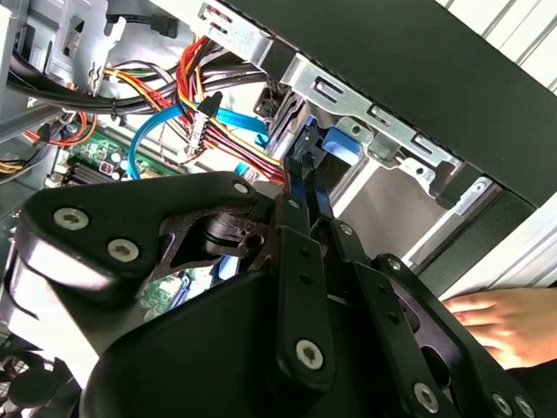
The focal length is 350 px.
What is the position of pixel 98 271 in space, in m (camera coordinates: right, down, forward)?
(-0.034, 0.012, 0.065)

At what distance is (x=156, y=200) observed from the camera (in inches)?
3.45

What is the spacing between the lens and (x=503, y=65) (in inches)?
4.88

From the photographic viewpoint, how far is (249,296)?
0.082 m

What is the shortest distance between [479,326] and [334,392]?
1.278ft

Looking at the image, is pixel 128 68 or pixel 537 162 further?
pixel 128 68

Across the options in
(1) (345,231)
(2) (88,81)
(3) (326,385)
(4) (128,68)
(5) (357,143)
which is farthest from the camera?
(4) (128,68)

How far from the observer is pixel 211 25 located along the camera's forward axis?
12.3 cm

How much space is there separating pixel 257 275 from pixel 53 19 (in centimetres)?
29.2

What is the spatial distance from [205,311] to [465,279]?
40.4cm

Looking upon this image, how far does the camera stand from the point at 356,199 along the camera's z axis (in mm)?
317

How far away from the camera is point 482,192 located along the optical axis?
0.505 ft

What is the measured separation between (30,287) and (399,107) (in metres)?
0.127

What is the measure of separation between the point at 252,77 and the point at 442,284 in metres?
0.165

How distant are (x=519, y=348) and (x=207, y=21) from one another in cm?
42.4

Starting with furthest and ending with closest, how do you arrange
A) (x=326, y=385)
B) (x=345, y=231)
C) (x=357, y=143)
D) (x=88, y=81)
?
(x=88, y=81)
(x=357, y=143)
(x=345, y=231)
(x=326, y=385)

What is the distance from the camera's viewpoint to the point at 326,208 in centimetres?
13.6

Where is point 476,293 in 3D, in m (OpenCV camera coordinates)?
(0.227, 0.097, 0.397)

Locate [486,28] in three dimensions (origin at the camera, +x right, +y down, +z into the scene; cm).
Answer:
(16.8, -14.6, 27.8)

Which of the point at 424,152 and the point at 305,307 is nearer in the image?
the point at 305,307

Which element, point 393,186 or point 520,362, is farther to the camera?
point 520,362

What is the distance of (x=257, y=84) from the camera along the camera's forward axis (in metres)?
0.292

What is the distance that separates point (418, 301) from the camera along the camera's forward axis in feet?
0.358
